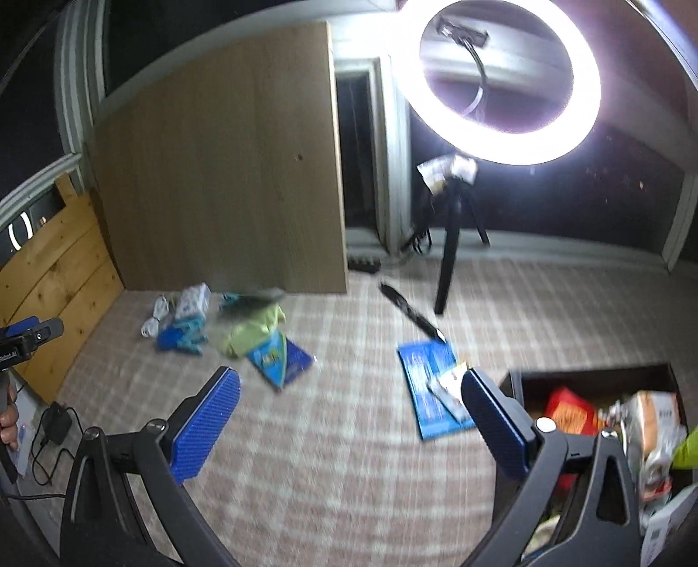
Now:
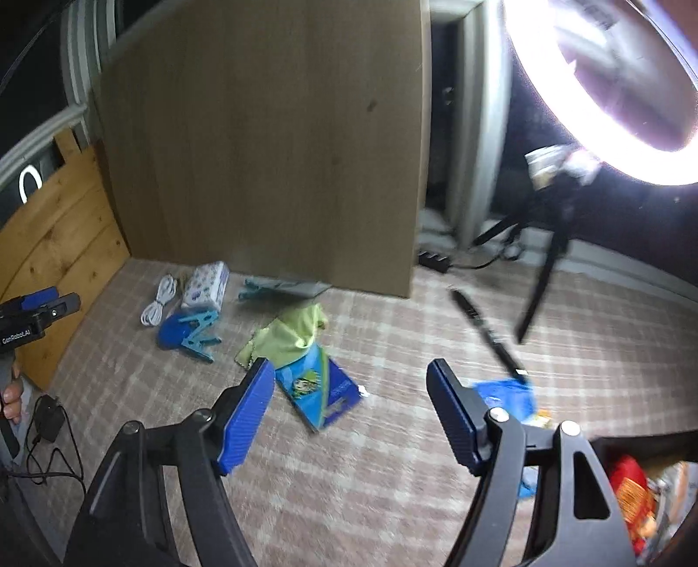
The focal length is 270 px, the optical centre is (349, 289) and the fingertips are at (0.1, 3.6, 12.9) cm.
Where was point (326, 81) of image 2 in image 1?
[269, 141]
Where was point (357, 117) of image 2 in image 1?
[291, 165]
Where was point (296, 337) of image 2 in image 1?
[263, 327]
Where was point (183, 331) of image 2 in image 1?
[177, 335]
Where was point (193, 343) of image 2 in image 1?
[186, 342]
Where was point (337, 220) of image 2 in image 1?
[286, 241]
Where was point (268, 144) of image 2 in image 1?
[231, 190]
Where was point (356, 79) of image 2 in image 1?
[289, 137]
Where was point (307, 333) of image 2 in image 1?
[270, 323]
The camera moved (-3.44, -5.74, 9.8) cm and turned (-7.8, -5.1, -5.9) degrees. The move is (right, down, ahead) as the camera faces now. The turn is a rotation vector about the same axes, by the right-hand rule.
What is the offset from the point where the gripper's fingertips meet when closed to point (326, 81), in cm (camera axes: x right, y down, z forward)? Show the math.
Same point in image 1: (269, 141)
Lens distortion: too large to triangulate
Depth by eye ≈ 18.8 cm
Right of the camera ≈ -2.0 cm
Down from the camera ≈ -18.7 cm
Offset = (right, down, depth) - fingertips = (-2.0, -18.7, 18.8) - (0.1, 3.6, 12.9) = (-2.1, -22.3, 5.9) cm
Between the fingers? no
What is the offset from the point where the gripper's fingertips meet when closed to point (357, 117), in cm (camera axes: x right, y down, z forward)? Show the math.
Same point in image 1: (291, 165)
Lens distortion: too large to triangulate
Depth by eye ≈ 20.4 cm
Right of the camera ≈ 0.7 cm
Down from the camera ≈ -15.4 cm
Offset = (right, down, depth) - fingertips = (0.7, -15.4, 20.4) - (0.1, 3.6, 12.9) = (0.6, -19.0, 7.5) cm
Between the fingers? no
